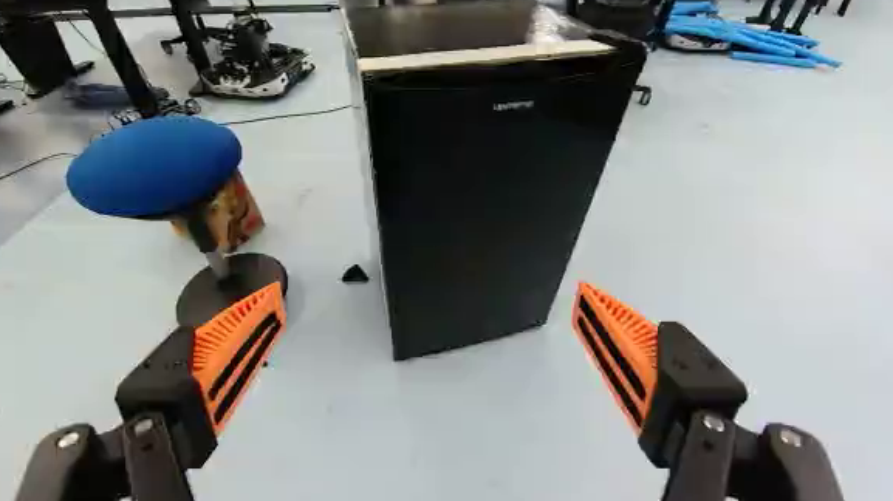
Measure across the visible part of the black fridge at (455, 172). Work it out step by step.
Actual size ~ 44.2 cm
Edges: (371, 185), (608, 149)
Size in pixels = sqrt((608 - 371)**2 + (185 - 149)**2) = 240 px
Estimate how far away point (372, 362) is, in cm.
100.0
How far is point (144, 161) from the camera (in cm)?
71.3
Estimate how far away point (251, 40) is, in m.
2.154
